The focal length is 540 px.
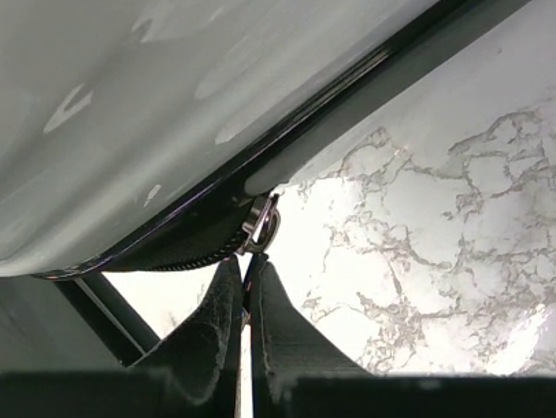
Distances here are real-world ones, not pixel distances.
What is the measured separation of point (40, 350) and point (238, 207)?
326mm

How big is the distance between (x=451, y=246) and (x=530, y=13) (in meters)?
0.09

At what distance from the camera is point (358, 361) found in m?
0.25

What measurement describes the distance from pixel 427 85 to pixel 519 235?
0.07 meters

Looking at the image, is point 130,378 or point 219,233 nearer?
point 130,378

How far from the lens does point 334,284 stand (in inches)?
9.96

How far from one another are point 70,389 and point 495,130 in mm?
202

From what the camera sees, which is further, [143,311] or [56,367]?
[56,367]

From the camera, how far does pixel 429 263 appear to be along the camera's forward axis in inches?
8.97

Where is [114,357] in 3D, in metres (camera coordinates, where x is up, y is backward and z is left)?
(-0.097, -0.348, 0.108)

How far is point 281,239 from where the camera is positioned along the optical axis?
0.27 meters

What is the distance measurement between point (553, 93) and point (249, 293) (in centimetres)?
14.2

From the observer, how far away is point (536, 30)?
19.3 cm

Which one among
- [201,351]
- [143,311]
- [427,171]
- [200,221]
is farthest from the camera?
[143,311]

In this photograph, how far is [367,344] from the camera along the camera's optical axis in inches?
9.77

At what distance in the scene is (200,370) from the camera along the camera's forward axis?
7.6 centimetres

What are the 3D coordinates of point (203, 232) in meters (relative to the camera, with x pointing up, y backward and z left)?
(-0.006, -0.134, 0.019)

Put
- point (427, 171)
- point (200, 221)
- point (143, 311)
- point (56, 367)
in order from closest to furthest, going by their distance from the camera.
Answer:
point (200, 221), point (427, 171), point (143, 311), point (56, 367)

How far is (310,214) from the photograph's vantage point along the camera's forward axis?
25.5 cm

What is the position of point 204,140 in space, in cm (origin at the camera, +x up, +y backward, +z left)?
(1.5, -11.4, 1.6)

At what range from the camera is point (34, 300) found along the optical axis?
38.6 cm

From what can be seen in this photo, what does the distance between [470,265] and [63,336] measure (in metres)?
0.28
